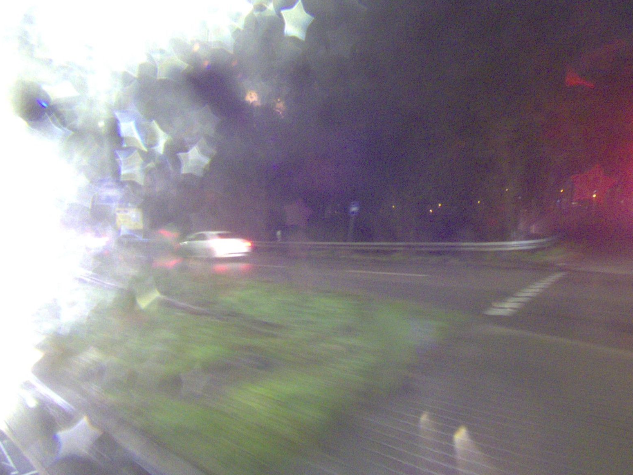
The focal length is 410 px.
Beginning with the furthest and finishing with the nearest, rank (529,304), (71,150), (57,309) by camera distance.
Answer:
(71,150), (57,309), (529,304)

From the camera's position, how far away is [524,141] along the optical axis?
17.5 m

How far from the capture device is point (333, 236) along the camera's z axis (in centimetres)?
2350

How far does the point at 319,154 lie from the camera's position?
67.3 meters

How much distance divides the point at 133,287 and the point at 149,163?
11.1 feet

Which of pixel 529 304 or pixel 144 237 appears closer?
pixel 529 304

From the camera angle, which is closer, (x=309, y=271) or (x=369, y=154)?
(x=309, y=271)

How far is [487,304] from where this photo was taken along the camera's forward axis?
6.91 m

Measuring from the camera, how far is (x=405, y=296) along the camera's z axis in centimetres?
792

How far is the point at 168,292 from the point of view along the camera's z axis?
24.3 ft

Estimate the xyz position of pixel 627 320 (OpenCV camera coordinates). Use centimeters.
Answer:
(428, 110, 558)

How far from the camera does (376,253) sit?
64.8 feet

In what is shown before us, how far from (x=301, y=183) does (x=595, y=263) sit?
154 feet

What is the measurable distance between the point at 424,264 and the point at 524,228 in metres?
4.90

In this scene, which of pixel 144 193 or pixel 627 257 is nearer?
pixel 144 193

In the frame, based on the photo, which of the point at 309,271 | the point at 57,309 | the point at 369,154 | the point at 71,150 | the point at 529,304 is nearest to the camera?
the point at 529,304

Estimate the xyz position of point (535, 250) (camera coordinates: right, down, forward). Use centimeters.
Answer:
(978, 56, 1814)

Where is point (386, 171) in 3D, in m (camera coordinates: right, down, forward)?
(7.78, -7.14, 45.23)

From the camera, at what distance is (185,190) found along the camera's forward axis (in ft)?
171

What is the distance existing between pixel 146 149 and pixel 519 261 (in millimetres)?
12406

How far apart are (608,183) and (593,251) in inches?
1155

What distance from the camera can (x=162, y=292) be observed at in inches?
287

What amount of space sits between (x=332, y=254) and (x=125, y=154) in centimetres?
1216
